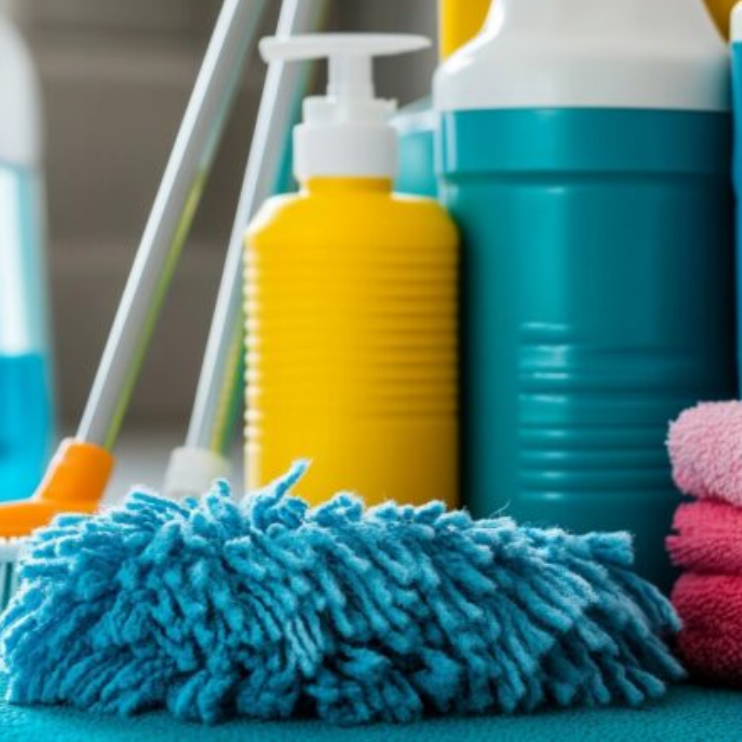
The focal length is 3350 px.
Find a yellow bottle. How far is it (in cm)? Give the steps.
Pixel: (352, 303)
Endpoints: (339, 34), (369, 502)
Span in pixels = √((369 − 339)² + (502 − 34)²) = 469 px
Actual span ≈ 17.8 cm
Distance = focal length × actual span / span in pixels = 3350 × 17.8 / 469 = 127.1 cm
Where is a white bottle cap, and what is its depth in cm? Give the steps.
Pixel: (345, 105)
Endpoints: (340, 34), (349, 175)
Span in pixels = √((349 − 340)² + (175 − 34)²) = 141 px
Actual span ≈ 5.4 cm
Distance = focal length × actual span / span in pixels = 3350 × 5.4 / 141 = 128.3 cm
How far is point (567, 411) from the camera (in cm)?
125.9
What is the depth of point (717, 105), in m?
1.274
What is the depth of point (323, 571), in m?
1.122
